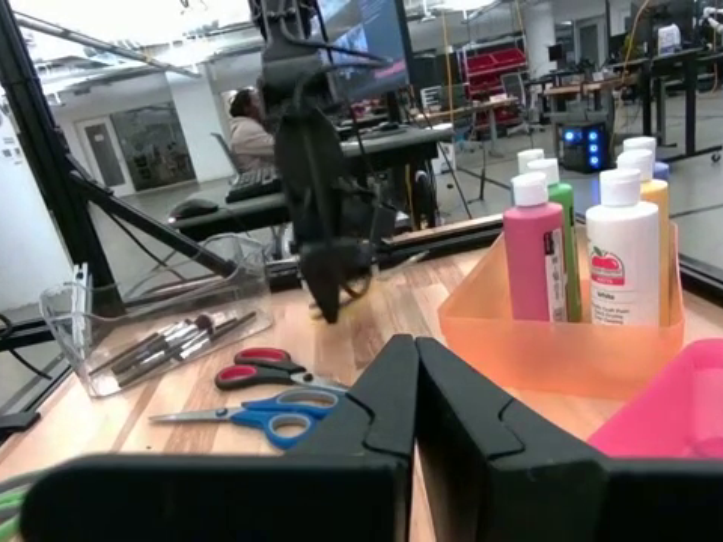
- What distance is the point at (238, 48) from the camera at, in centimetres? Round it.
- approximately 463 centimetres
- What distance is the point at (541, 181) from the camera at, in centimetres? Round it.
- approximately 40 centimetres
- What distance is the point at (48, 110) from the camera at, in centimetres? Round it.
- approximately 68 centimetres
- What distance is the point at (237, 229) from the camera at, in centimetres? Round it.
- approximately 119 centimetres
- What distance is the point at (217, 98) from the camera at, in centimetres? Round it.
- approximately 468 centimetres
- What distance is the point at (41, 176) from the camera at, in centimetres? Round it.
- approximately 69 centimetres
